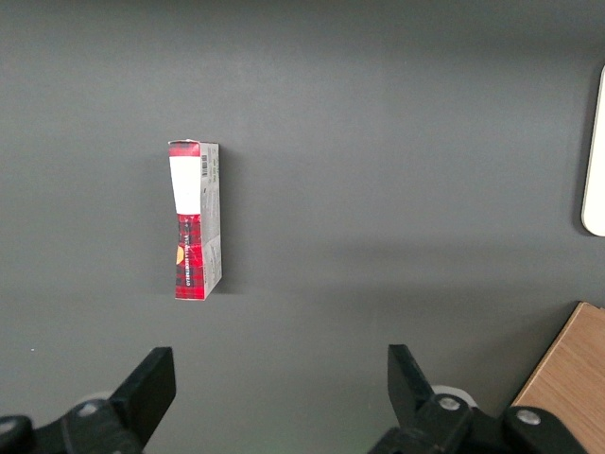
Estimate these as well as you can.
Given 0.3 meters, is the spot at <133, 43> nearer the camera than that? No.
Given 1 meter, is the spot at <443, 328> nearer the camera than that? Yes.
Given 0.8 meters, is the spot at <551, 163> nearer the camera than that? Yes.
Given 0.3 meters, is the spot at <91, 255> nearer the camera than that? No.
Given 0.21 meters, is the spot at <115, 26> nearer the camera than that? No.
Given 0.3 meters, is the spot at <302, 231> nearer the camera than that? No.
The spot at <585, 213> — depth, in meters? Approximately 0.547 meters.
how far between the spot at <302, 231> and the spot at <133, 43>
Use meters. Approximately 0.350 meters.
